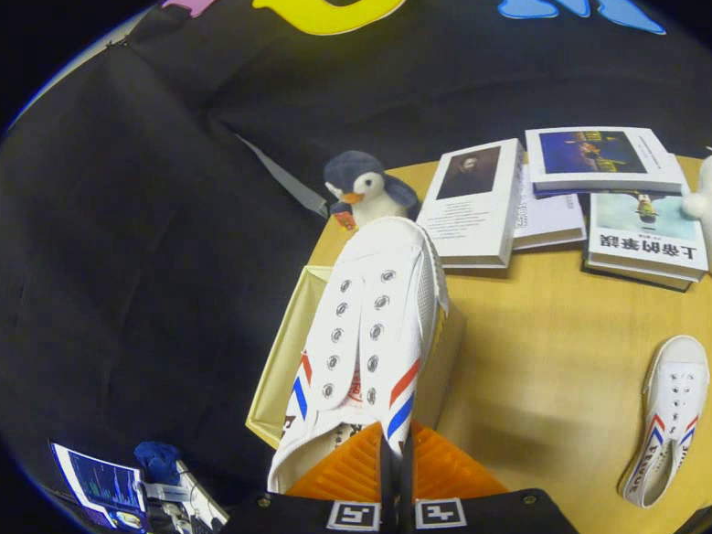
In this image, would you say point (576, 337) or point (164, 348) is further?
point (164, 348)

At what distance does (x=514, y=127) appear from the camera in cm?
54.5

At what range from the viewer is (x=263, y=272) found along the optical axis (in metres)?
1.036

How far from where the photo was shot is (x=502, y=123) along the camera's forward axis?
0.552 meters

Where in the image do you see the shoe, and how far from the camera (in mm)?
(366, 326), 147 mm

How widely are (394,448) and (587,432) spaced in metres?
0.311

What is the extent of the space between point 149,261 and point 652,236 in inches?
44.07

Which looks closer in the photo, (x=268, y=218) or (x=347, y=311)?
(x=347, y=311)

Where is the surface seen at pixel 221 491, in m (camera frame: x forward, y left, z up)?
(0.801, 0.619, -1.009)

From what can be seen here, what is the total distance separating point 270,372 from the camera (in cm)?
37.7

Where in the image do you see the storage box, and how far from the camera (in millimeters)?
(279,364), 386 millimeters

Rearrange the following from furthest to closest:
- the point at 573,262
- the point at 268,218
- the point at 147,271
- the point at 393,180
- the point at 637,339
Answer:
1. the point at 268,218
2. the point at 147,271
3. the point at 393,180
4. the point at 573,262
5. the point at 637,339

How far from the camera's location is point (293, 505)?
0.058m

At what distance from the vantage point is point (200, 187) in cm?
85.2

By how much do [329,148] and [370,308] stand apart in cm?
84.3

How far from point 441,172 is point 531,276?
289 mm

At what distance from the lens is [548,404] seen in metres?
0.273

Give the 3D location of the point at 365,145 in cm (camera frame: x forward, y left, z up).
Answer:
(80.0, -1.5, 40.0)

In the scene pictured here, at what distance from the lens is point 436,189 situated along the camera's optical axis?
0.517 metres
